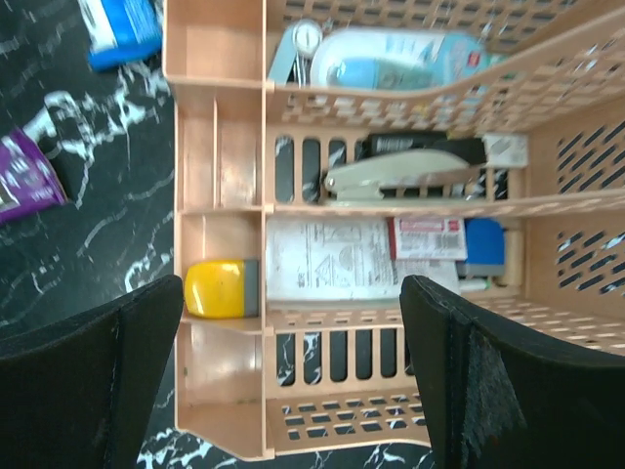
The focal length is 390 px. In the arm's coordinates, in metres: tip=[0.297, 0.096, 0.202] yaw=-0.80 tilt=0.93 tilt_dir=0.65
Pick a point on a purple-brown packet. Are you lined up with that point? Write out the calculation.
Purple-brown packet: at (31, 188)
Where the gripper would land if it went straight down: (271, 270)
Gap right in the image ≈ -0.175 m
Gap up in the image ≈ 0.060 m
Image right, in the arm's axes = (cos(yaw), sin(yaw)) = (cos(-0.80), sin(-0.80)) = (0.697, -0.717)
Image up, in the arm's axes = (-sin(yaw), cos(yaw)) = (0.717, 0.697)
Move = gap right * image right + gap up * image up = -0.175 * (0.697, -0.717) + 0.060 * (0.717, 0.697) = (-0.079, 0.167) m
Goal = tip + move = (0.297, 0.096) + (-0.079, 0.167) = (0.218, 0.263) m
Distance to move = sqrt((-0.079)^2 + 0.167^2) = 0.185 m
Lined up (within 0.02 m)? 0.185 >= 0.02, so no
